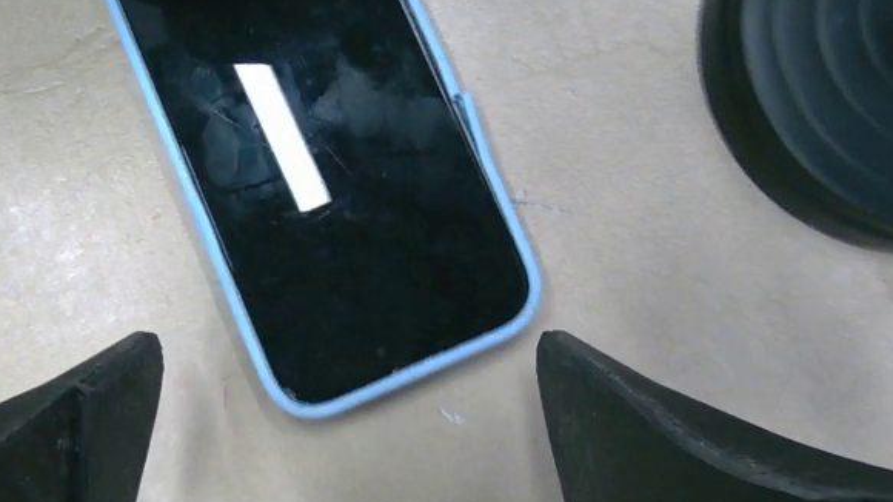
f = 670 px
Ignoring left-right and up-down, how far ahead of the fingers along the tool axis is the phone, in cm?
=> 6.5
